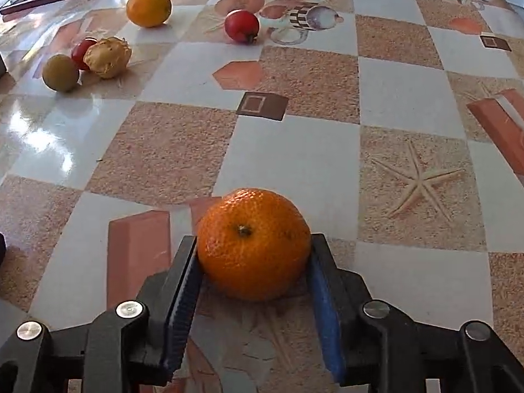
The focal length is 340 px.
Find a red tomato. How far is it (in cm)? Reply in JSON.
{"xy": [88, 42], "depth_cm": 21.1}
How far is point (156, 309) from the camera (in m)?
0.078
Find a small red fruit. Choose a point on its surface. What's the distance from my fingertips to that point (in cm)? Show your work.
Where the fingertips would meet: at (257, 251), depth ≈ 12.9 cm
Small red fruit: at (242, 25), depth ≈ 21.4 cm
Forward = object depth − fingertip depth = 21.4 − 12.9 = 8.5 cm
Right of the fingertips ≈ -0.9 cm
Down from the fingertips ≈ -12.4 cm
Total distance = √(forward² + right² + down²) = √(8.5² + (-0.9)² + (-12.4)²) = 15.1 cm
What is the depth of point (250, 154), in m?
0.162
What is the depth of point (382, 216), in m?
0.136
